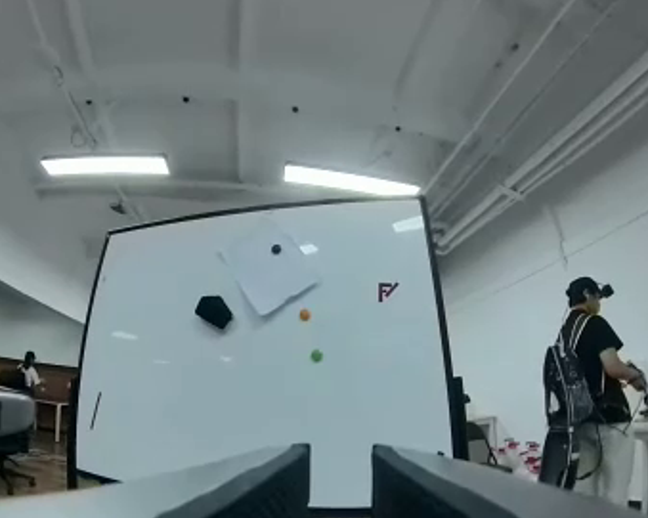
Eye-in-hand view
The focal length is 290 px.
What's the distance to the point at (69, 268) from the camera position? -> roughly 13.7 ft
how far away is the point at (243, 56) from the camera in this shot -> roughly 7.8 ft
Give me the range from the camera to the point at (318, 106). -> roughly 9.5 ft
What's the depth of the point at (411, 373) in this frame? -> roughly 2.3 ft
